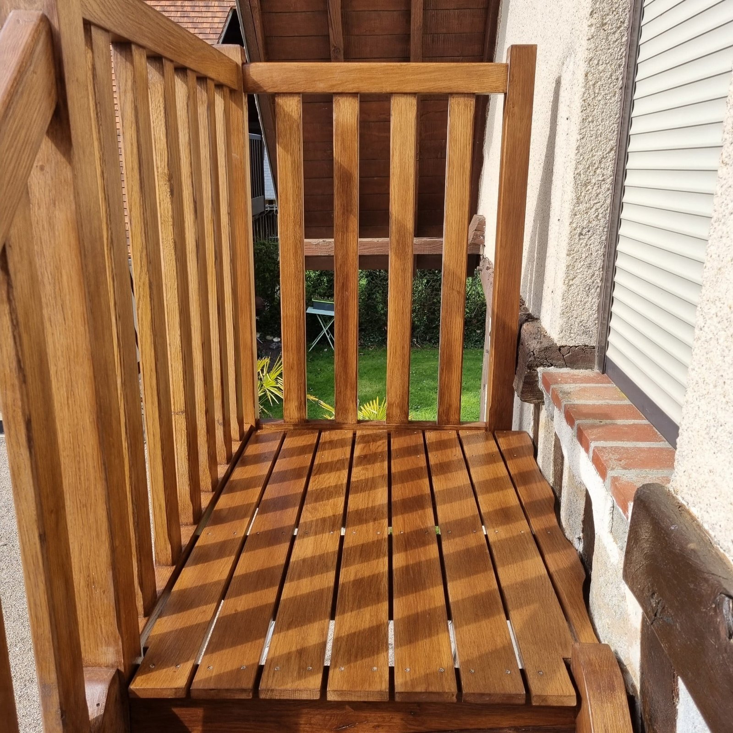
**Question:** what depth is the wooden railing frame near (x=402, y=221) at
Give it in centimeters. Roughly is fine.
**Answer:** Depth: 279 cm.

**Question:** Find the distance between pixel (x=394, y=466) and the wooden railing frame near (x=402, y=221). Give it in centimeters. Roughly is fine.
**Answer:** It's about 63 cm.

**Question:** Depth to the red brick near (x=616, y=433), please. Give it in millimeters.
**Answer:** The depth is 2138 mm.

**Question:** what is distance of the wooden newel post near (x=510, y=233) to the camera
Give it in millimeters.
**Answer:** Somewhere near 2754 mm.

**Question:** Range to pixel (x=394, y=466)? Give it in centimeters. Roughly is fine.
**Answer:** Pixel (x=394, y=466) sits about 268 cm away.

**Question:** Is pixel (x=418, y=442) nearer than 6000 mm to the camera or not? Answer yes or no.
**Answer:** Yes

